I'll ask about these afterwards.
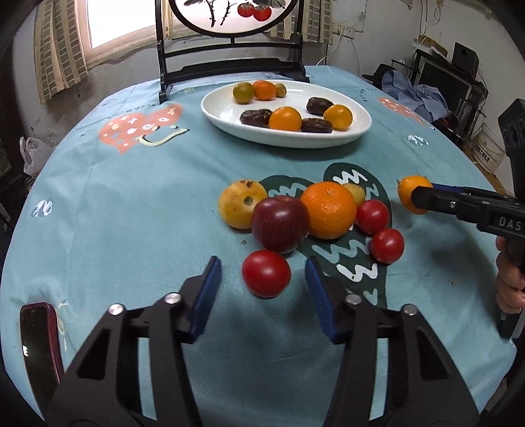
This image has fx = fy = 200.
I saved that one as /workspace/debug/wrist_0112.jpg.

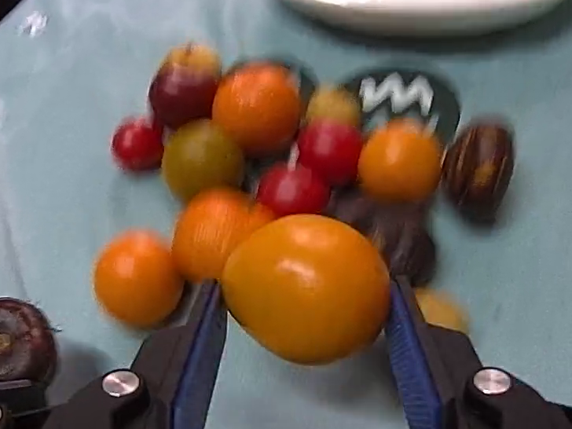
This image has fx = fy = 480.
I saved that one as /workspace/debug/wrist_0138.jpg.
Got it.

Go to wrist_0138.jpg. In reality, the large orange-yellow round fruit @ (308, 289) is 1.4 inches wide.
